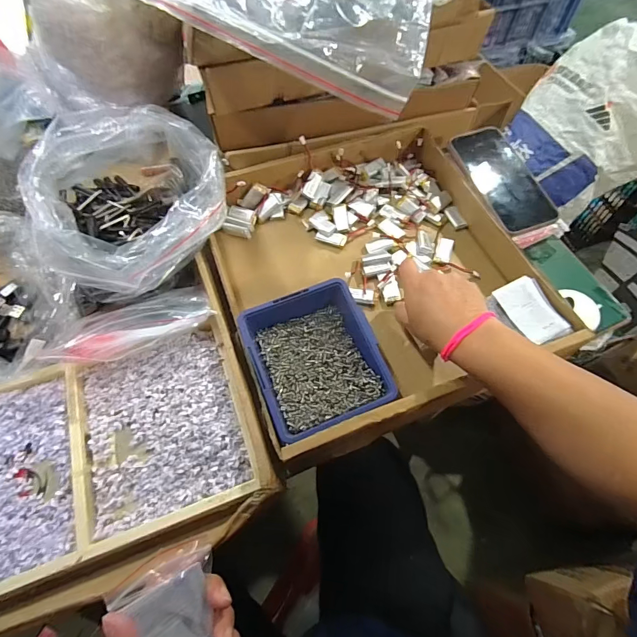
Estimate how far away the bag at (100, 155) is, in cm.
43.6
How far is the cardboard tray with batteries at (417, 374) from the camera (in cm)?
46.4
